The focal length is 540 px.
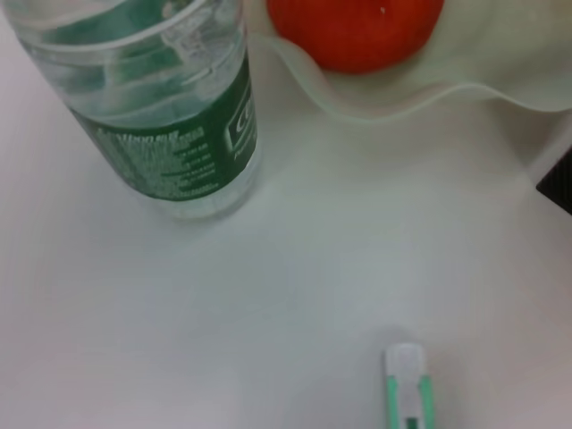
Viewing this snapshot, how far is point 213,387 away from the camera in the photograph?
0.675ft

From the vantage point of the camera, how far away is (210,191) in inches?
7.93

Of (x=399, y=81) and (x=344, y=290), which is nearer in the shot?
(x=344, y=290)

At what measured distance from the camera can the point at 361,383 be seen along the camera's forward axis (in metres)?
0.21

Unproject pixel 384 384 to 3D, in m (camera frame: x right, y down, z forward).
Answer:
(0.035, 0.064, 0.206)

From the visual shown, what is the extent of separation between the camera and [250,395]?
0.671 feet

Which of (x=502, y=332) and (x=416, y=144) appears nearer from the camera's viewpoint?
(x=502, y=332)

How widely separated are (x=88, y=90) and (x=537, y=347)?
0.18 m

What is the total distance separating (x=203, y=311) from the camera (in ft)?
0.71

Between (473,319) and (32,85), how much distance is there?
8.74 inches

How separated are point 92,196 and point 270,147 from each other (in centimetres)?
8.0

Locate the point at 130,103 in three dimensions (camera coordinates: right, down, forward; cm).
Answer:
(-4.3, -3.0, 14.4)

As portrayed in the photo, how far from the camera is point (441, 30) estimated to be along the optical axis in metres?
0.26

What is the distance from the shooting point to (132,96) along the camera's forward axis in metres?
0.14

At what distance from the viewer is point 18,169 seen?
0.24m

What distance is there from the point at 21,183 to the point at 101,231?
0.142 ft

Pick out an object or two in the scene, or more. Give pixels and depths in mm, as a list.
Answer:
- knife (407, 384): 199 mm
